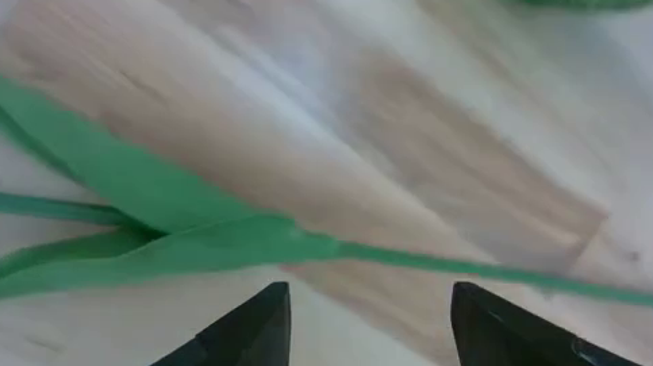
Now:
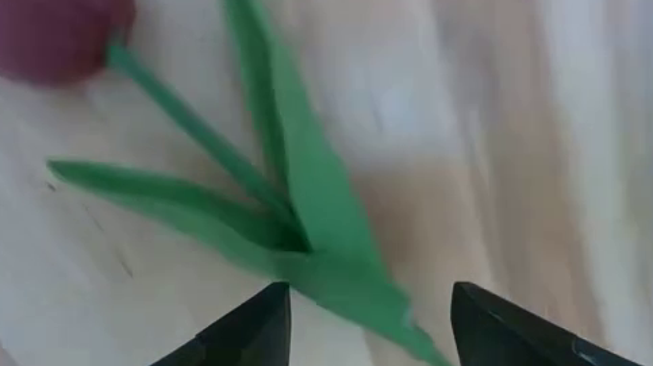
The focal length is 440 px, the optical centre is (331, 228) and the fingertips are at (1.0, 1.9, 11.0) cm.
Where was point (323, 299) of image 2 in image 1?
[207, 265]
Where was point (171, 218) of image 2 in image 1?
[41, 283]
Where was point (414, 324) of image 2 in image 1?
[304, 232]
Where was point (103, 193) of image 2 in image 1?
out of view
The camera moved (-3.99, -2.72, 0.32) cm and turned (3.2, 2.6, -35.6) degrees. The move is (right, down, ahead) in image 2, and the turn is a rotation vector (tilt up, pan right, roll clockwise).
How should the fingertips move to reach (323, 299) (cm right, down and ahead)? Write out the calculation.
In image 1: (207, 265)
Lens distortion: small
Without the rotation = (207, 265) rotated by (-3.2, -2.6, 35.6) degrees = (180, 202)
Disparity in x = 180 - 323 = -143 px
Pixels from centre = 180 - 331 = -151 px
Depth = (focal length * move right - pixels from centre * move ahead) / disparity = (440 * (-3.99) - (-151) * 0.32) / (-143) = (-1755.6 - (-48.32)) / (-143) = -1707.28 / (-143) = 11.9 cm
Right of the camera = (x - centre x) * depth / focal length = (323 - 331) * 11.9 / 440 = -0.2 cm
Down from the camera = (y - centre y) * depth / focal length = (299 - 228) * 11.9 / 440 = 1.9 cm
From the fingertips = (right, down, depth) - fingertips = (-0.2, 1.9, 11.9) - (1.0, 1.9, 11.0) = (-1.2, 0.0, 0.9) cm
If I closed now, would that point be between the fingertips? maybe
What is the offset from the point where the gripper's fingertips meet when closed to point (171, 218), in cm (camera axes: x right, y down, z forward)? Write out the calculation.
In image 1: (41, 283)
Lens distortion: small
Without the rotation = (41, 283) rotated by (-3.2, -2.6, 35.6) degrees = (29, 118)
Disparity in x = 29 - 171 = -142 px
Pixels from centre = 29 - 331 = -302 px
Depth = (focal length * move right - pixels from centre * move ahead) / disparity = (440 * (-3.99) - (-302) * 0.32) / (-142) = (-1755.6 - (-96.64)) / (-142) = -1658.96 / (-142) = 11.7 cm
Right of the camera = (x - centre x) * depth / focal length = (171 - 331) * 11.7 / 440 = -4.3 cm
Down from the camera = (y - centre y) * depth / focal length = (218 - 228) * 11.7 / 440 = -0.3 cm
From the fingertips = (right, down, depth) - fingertips = (-4.3, -0.3, 11.7) - (1.0, 1.9, 11.0) = (-5.3, -2.2, 0.7) cm
If I closed now, would that point be between the fingertips? no
